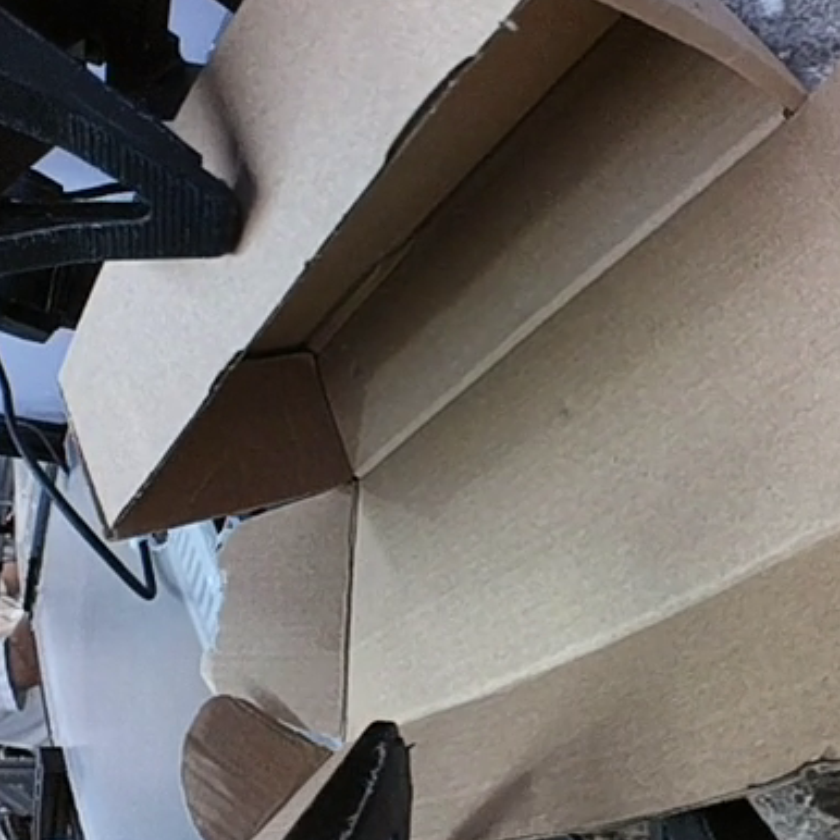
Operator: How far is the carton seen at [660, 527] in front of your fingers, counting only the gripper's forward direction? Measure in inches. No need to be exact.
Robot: 2 in
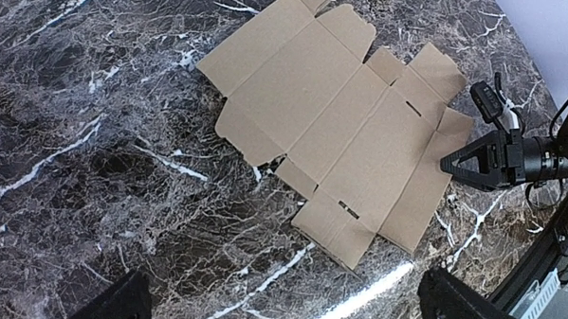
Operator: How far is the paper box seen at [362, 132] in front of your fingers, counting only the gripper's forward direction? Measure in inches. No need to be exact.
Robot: 11 in
